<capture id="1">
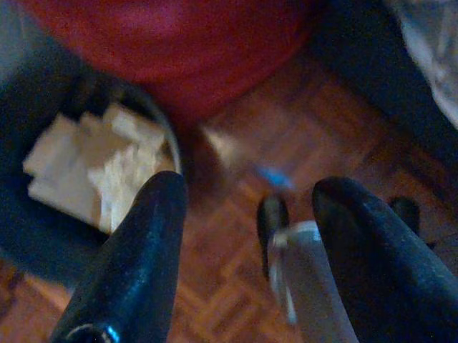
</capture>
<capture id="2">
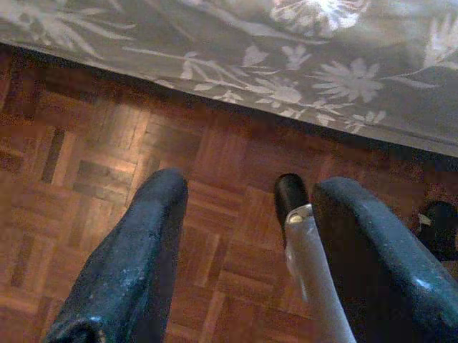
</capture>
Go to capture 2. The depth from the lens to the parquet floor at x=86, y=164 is 678 mm.
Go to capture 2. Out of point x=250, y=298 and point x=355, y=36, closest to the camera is point x=355, y=36.
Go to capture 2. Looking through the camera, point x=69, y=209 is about 689 mm away.
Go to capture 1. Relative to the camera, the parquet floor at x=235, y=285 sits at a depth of 668 mm.
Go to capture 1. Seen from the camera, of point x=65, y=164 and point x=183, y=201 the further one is point x=65, y=164.
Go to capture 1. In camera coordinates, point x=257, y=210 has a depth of 659 mm.
